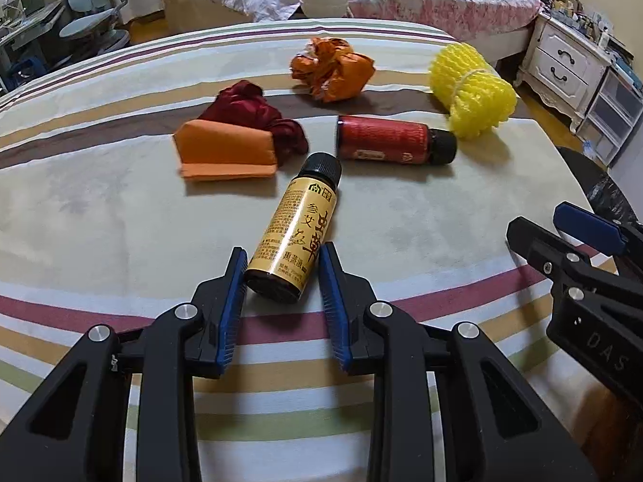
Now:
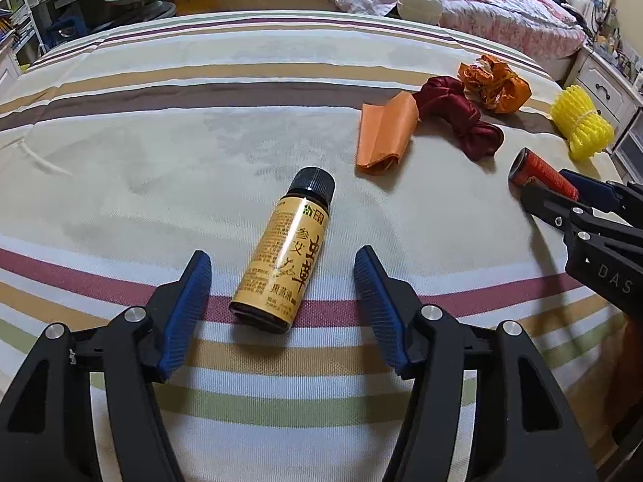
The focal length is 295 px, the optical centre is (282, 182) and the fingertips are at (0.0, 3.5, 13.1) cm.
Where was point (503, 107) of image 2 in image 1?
[332, 93]
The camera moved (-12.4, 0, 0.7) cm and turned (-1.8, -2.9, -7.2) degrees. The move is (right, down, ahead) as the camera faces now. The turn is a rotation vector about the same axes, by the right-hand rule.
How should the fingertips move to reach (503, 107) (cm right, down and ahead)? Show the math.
In image 1: (332, 93)
Lens distortion: too large to triangulate
Depth ~ 17.9 cm
Right of the camera ~ 17.5 cm
Down from the camera ~ -6.0 cm
Offset = (right, down, depth) - fingertips = (17.5, -6.0, 17.9) - (0.0, 3.5, 13.1) = (17.5, -9.5, 4.8) cm
Would the fingertips close on that exact spot? no
